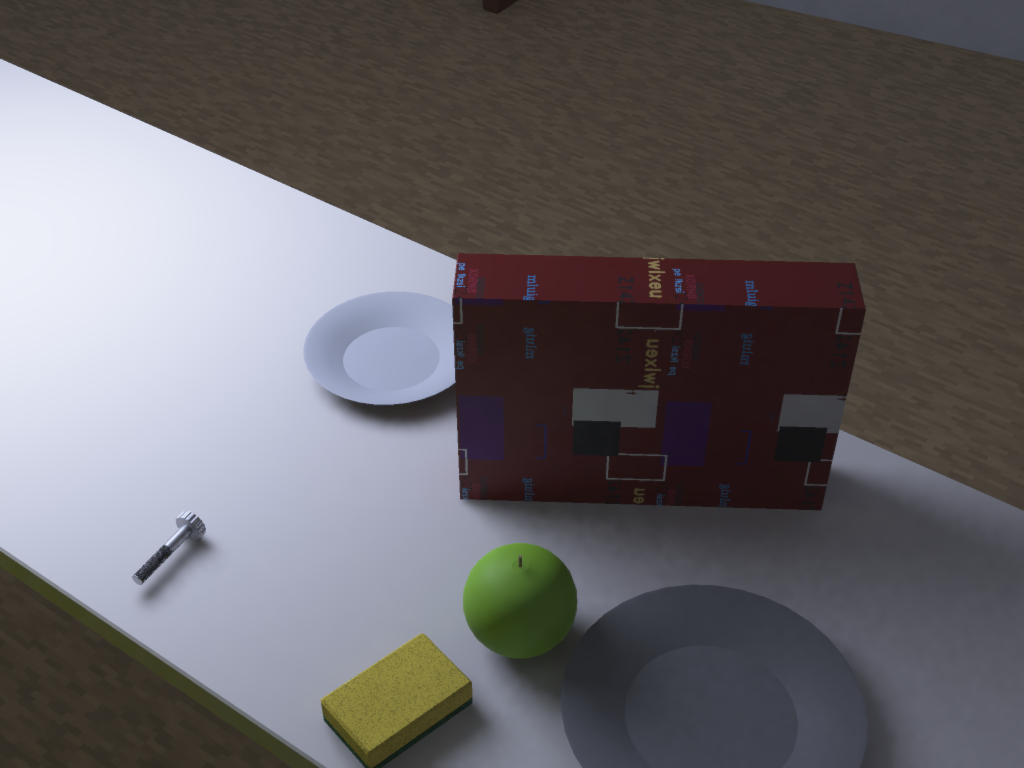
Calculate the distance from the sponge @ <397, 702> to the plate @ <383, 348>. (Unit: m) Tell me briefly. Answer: Close to 0.39 m.
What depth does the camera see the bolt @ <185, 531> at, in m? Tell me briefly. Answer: Its depth is about 1.06 m.
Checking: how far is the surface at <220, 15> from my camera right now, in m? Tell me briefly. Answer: Roughly 3.37 m from the viewpoint.
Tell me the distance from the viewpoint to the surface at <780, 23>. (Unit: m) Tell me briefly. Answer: Estimated at 3.34 m.
